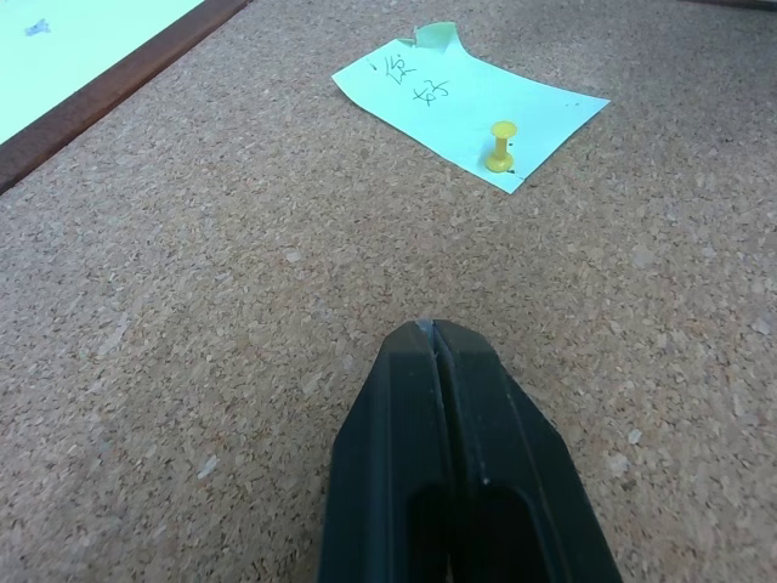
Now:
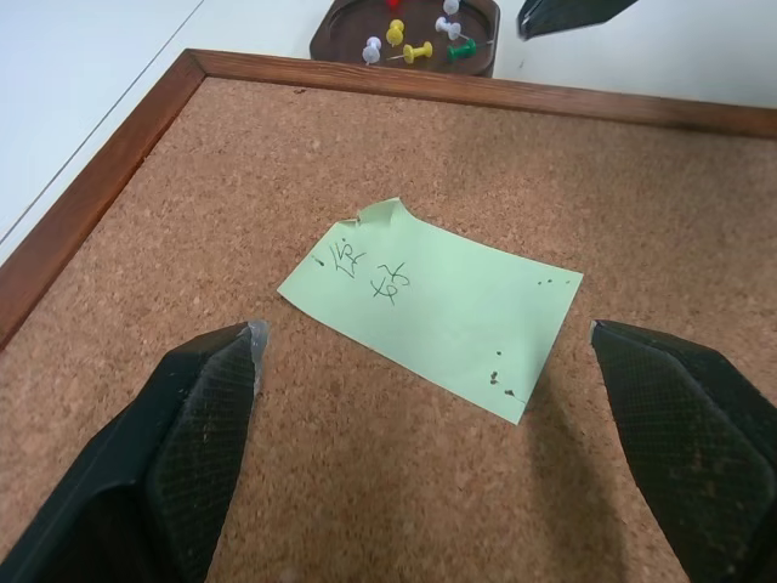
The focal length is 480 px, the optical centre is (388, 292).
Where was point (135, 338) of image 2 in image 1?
[213, 109]
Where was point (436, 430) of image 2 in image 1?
[443, 188]
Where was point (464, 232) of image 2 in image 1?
[509, 68]
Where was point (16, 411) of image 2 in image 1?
[117, 141]
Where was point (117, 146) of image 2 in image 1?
out of view
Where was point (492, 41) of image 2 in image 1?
out of view
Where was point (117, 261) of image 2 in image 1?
[210, 63]
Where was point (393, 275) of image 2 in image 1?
[435, 87]
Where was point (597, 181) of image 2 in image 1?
[654, 43]
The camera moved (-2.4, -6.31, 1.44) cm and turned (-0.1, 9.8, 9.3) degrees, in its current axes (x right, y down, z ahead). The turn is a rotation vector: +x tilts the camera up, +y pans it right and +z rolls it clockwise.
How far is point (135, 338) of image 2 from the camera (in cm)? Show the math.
Match in image 1: (213, 109)
Lens distortion: small
With the camera's turn undone = (213, 109) rotated by (0.1, -9.8, -9.3) degrees = (82, 132)
Parallax in y = 132 - 338 = -206 px
Pixels from centre = 132 - 292 = -160 px
Depth = (focal length * move down - pixels from centre * move ahead) / parallax = (480 * (-6.31) - (-160) * 1.44) / (-206) = (-3028.8 - (-230.4)) / (-206) = -2798.4 / (-206) = 13.6 cm
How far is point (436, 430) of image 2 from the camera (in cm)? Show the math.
Match in image 1: (443, 188)
Lens distortion: small
With the camera's turn undone = (443, 188) rotated by (0.1, -9.8, -9.3) degrees = (343, 186)
Parallax in y = 186 - 430 = -244 px
Pixels from centre = 186 - 292 = -106 px
Depth = (focal length * move down - pixels from centre * move ahead) / parallax = (480 * (-6.31) - (-106) * 1.44) / (-244) = (-3028.8 - (-152.64)) / (-244) = -2876.16 / (-244) = 11.8 cm
